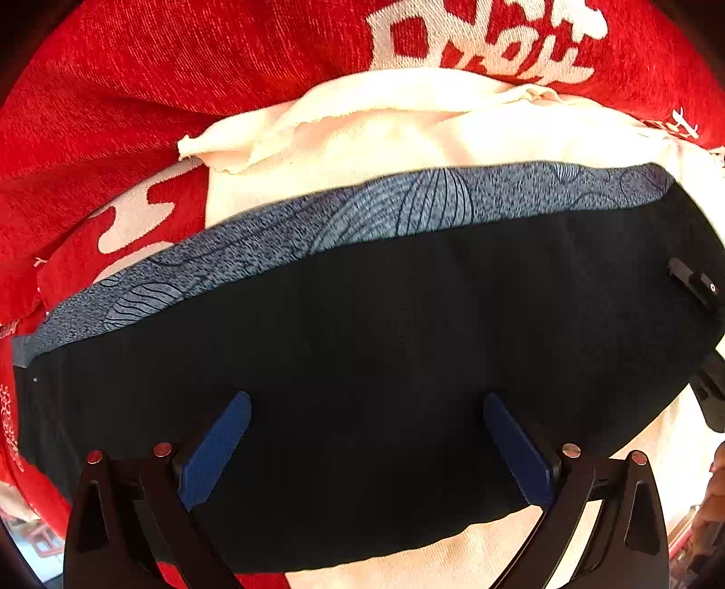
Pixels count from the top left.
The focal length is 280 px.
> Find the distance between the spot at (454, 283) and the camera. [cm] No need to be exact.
13 centimeters
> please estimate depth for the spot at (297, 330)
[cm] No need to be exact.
13 centimeters
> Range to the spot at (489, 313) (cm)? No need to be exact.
13 centimeters
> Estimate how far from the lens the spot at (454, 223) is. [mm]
140 millimeters
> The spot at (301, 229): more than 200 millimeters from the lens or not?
no
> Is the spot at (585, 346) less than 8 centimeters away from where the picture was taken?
no
